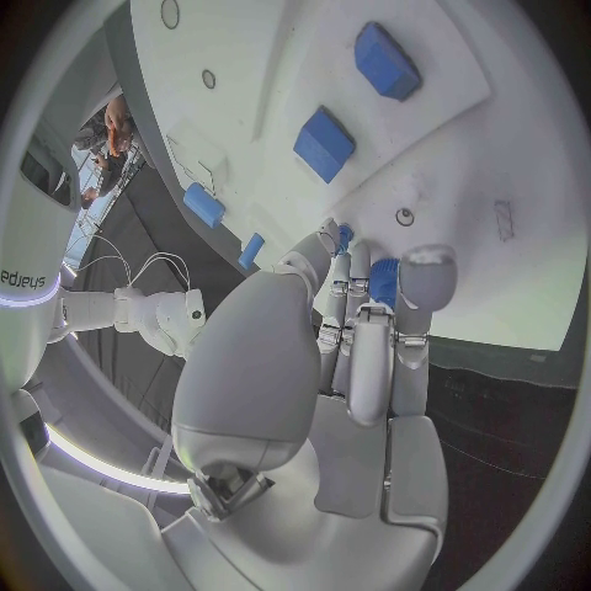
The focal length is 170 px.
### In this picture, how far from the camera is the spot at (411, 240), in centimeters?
Around 9.3 cm

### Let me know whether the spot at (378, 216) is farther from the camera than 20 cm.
No

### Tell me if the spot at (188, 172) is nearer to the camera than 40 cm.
Yes

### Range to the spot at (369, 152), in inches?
Around 2.4 in

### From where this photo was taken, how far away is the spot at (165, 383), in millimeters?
Around 937 mm

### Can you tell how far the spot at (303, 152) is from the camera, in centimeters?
Around 6.2 cm

